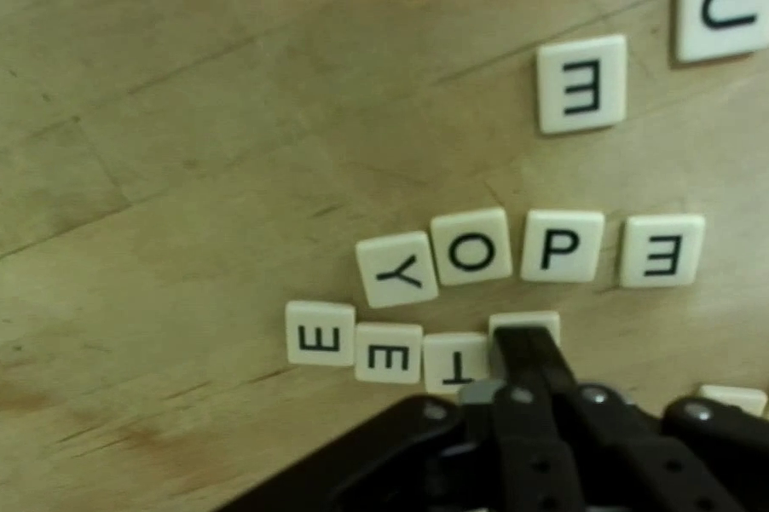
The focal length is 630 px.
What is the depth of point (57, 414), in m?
0.196
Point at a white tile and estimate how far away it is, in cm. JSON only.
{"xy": [581, 66], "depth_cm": 13.5}
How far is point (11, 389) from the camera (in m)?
0.191
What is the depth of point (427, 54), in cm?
13.8
